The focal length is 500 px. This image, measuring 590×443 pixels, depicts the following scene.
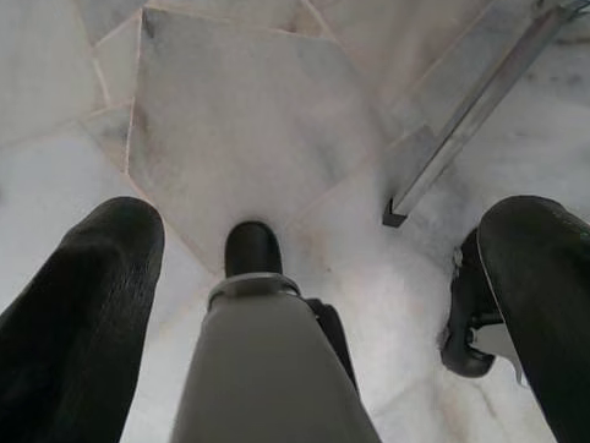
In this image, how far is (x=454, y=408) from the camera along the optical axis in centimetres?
65.9

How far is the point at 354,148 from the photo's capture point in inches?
24.34

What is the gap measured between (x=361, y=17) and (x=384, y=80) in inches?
3.19

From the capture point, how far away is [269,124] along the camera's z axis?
2.002ft

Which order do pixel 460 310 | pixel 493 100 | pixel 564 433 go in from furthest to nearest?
pixel 460 310
pixel 493 100
pixel 564 433

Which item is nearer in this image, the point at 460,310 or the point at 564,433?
the point at 564,433

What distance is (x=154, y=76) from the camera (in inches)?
23.50

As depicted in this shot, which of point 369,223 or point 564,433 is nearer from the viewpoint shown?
point 564,433

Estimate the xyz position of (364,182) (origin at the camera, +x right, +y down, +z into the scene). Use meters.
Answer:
(0.086, -0.049, 0.624)

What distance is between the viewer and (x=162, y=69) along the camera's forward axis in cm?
59.6

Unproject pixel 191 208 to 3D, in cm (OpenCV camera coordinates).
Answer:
(-12.8, -1.6, 61.7)

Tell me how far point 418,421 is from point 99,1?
656mm

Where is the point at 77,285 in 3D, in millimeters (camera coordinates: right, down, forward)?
(-30, 9, 70)

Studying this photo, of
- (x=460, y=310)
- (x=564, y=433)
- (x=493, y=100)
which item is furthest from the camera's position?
(x=460, y=310)

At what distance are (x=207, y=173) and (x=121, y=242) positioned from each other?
1.772 feet

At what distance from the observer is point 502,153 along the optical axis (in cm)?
62.8

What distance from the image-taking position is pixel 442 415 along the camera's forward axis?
659 millimetres

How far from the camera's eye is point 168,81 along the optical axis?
598mm

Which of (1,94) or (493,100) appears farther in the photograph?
(1,94)

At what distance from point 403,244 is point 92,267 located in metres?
0.58

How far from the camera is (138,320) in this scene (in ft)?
0.29

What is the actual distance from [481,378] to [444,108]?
34.9 cm

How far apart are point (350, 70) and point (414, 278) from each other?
272mm
